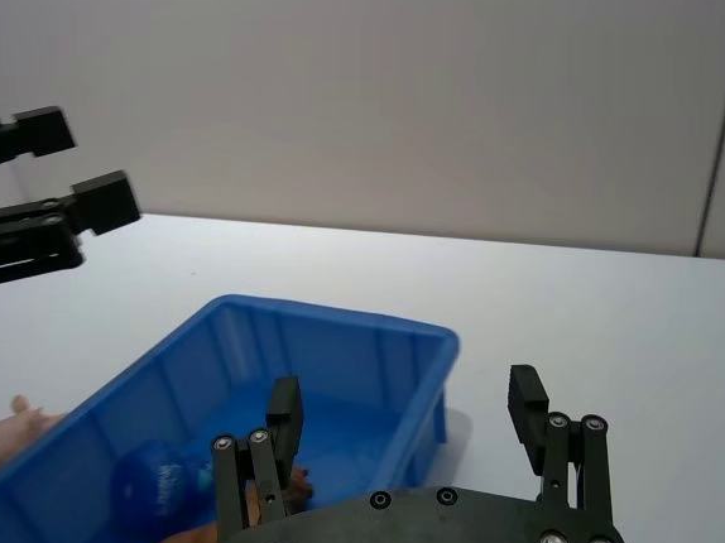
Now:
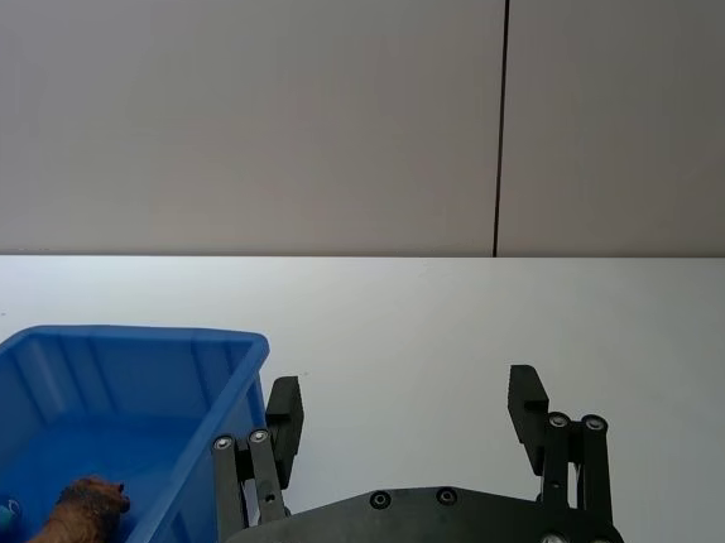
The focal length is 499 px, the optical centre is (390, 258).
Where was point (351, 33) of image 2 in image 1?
out of view
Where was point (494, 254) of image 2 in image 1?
[697, 253]
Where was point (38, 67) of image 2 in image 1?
[233, 40]
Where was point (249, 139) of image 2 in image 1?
[427, 112]
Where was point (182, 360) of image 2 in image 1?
[365, 346]
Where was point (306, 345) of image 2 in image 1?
[481, 339]
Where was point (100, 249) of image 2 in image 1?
[273, 217]
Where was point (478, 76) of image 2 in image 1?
[710, 37]
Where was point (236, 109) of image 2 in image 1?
[417, 79]
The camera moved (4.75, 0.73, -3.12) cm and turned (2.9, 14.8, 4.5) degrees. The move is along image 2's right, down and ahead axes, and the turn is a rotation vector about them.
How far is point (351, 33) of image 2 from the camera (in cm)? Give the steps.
Same point in image 1: out of view, so can't triangulate
Estimated depth ≈ 48.6 cm
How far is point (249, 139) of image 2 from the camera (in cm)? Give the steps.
Same point in image 1: (427, 112)
Lens distortion: small
Corrected for the turn = (427, 112) rotated by (-2.9, -14.8, -4.5) degrees = (287, 140)
Disparity in x = 287 - 249 = 38 px
Pixels from centre = 287 - 390 = -103 px
Depth = (focal length * move right - pixels from centre * move ahead) / disparity = (499 * 4.75 - (-103) * (-3.12)) / 38 = (2370.25 - 321.36) / 38 = 2048.89 / 38 = 53.9 cm
